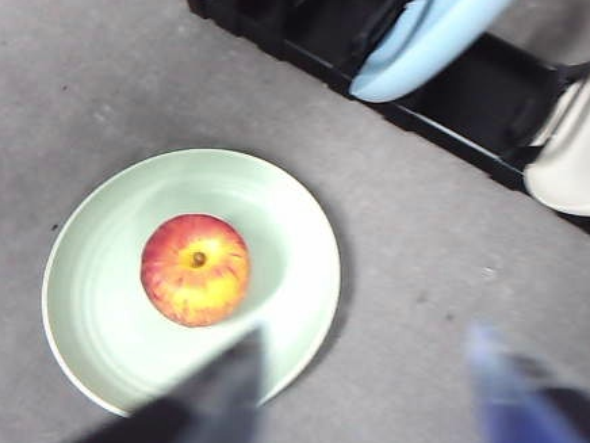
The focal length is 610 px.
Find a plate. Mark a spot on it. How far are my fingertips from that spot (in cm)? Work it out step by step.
Where the fingertips would meet: pixel (372, 339), depth ≈ 13.4 cm
Plate: pixel (107, 320), depth ≈ 42.3 cm
Ahead = object depth - fingertip depth = 42.3 - 13.4 = 28.9 cm
Right of the fingertips ≈ -18.3 cm
Down from the fingertips ≈ 4.2 cm
Straight-line distance = sqrt(ahead^2 + right^2 + down^2) = sqrt(28.9^2 + (-18.3)^2 + 4.2^2) = 34.5 cm
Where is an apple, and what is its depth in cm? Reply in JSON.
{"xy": [196, 268], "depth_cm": 38.3}
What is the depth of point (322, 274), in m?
0.437
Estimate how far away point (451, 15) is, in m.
0.350
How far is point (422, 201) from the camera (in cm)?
48.2
